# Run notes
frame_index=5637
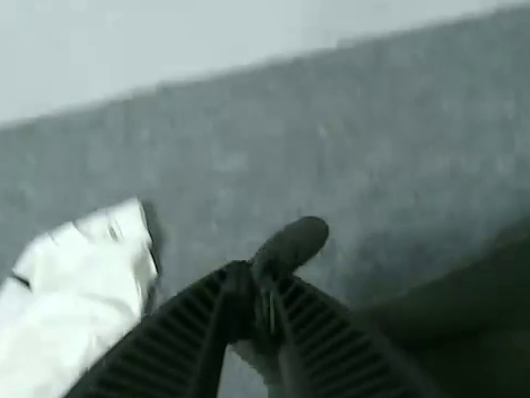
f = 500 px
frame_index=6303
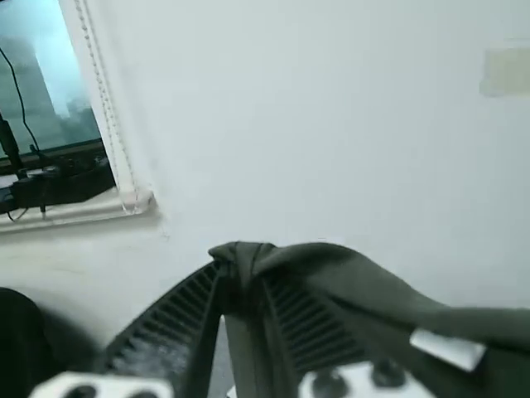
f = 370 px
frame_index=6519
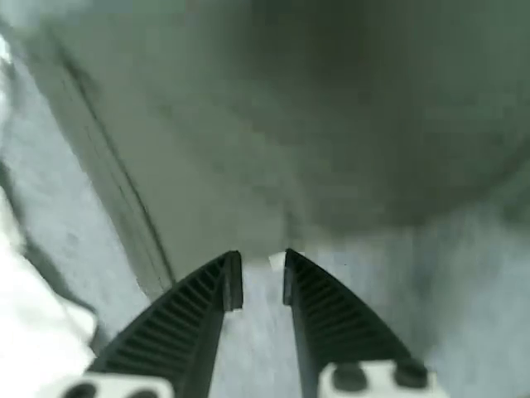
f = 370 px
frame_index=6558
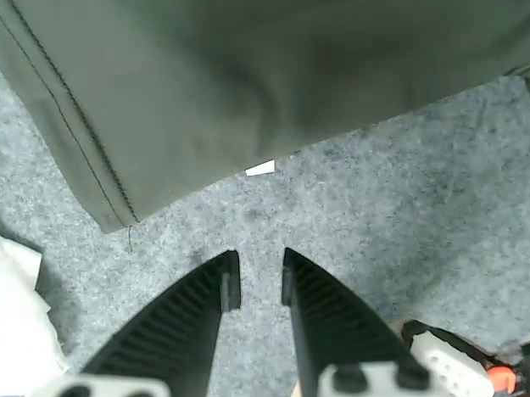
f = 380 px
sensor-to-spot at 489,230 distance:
20.6 cm
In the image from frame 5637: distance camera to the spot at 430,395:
8.3 cm
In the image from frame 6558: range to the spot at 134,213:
19.4 cm
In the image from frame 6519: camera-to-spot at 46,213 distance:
22.1 cm
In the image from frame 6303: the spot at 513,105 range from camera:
49.7 cm
